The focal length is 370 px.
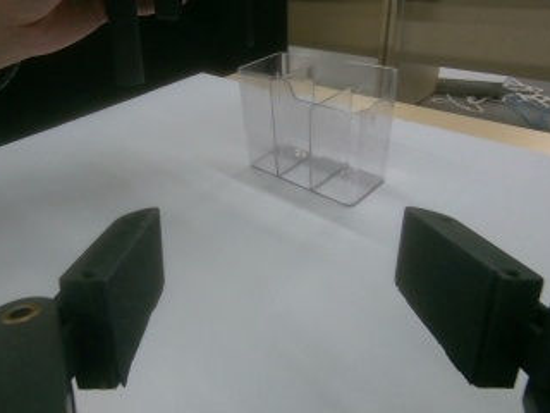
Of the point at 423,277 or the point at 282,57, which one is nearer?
the point at 423,277

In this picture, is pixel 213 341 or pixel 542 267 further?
pixel 542 267

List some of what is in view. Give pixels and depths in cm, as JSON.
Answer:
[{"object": "box", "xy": [317, 129], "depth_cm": 30.5}]

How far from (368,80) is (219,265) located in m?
0.197

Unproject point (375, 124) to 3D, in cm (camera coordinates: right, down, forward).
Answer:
(7.8, -6.4, 30.0)

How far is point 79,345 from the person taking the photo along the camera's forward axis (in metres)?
0.065

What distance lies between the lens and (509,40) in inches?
54.98

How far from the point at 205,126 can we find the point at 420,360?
1.221ft

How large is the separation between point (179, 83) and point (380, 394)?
58.4 centimetres

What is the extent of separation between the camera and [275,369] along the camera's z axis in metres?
0.210

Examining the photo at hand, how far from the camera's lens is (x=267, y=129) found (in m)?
0.346

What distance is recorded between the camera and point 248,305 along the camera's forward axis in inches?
9.74

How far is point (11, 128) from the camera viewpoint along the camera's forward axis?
0.762 metres

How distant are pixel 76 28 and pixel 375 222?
280mm

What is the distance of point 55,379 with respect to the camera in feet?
0.151

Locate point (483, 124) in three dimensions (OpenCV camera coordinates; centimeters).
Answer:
(25.7, -10.1, 48.2)

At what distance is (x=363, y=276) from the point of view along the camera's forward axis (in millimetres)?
262
